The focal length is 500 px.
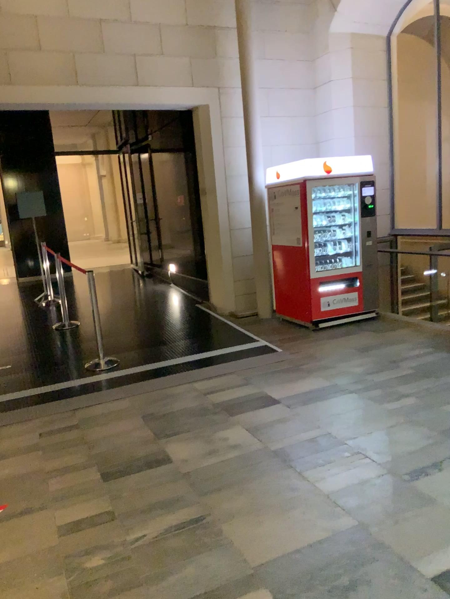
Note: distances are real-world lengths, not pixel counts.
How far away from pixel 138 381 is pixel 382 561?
3.05 m

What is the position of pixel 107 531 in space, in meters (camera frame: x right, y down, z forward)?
(-0.59, 1.22, 2.54)

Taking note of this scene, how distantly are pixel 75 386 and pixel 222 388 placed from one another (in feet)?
4.76

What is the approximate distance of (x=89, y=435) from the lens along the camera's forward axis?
12.0 ft

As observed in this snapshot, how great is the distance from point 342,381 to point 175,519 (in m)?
2.20

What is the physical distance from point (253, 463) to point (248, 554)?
0.82 meters

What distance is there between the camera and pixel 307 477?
287 cm

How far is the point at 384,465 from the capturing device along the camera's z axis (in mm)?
2916

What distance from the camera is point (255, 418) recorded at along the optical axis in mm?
3736

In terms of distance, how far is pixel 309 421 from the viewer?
3604 mm

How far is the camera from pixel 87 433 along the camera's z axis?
12.2ft

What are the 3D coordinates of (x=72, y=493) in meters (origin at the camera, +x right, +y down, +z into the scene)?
(-0.88, 1.17, 2.90)

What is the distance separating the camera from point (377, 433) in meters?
3.32

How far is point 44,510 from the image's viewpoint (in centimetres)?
277

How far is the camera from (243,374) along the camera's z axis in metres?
4.74

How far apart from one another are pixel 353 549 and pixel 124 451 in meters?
1.69

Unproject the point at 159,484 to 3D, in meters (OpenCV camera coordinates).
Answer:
(-0.38, 1.13, 2.94)
